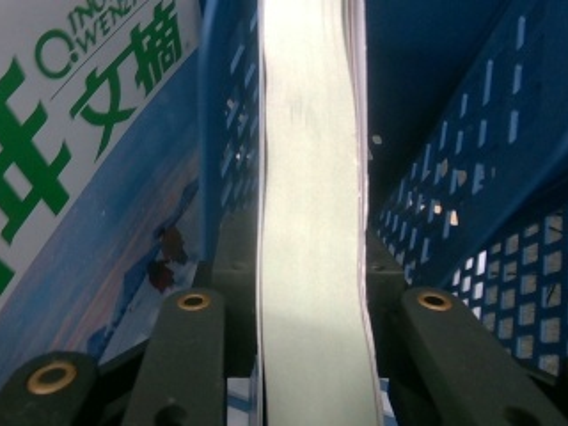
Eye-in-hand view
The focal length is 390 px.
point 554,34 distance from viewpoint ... 104mm
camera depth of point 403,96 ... 198mm
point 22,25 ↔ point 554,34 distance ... 144mm
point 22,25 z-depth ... 103mm
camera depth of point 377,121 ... 221mm
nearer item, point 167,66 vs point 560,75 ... point 560,75
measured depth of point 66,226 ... 148mm
